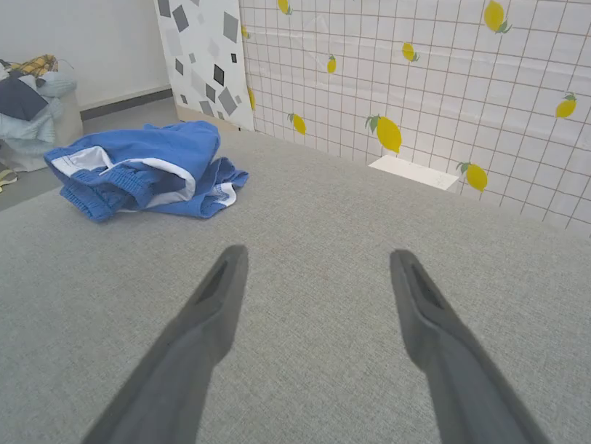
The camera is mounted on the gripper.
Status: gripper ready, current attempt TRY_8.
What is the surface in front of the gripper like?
It is a wide, flat surface covered in plain grey fabric.
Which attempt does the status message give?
TRY_8
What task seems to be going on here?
Handling or folding clothes
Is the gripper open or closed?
Open
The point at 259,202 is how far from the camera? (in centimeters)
It's 39.7 cm away.
